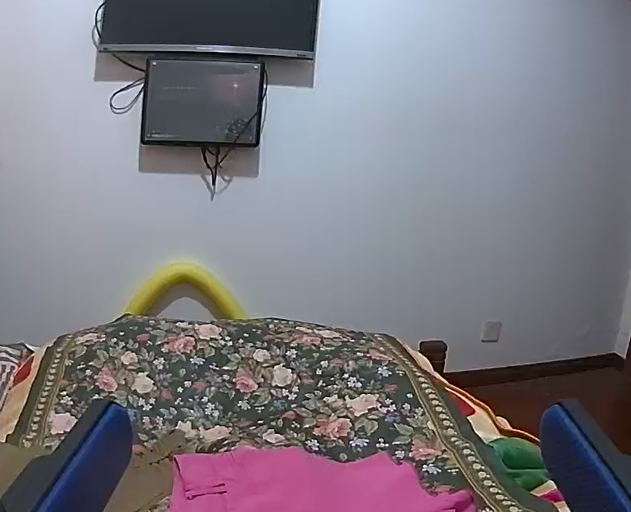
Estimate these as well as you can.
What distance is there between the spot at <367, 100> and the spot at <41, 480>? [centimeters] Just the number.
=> 175.5
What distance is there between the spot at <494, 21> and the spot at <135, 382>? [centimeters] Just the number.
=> 182.1
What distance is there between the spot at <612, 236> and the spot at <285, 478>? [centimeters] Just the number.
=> 217.7
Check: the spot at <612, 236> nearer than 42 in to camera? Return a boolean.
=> False
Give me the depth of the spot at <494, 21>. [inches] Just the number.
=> 68.4
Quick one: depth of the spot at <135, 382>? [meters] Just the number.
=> 0.840
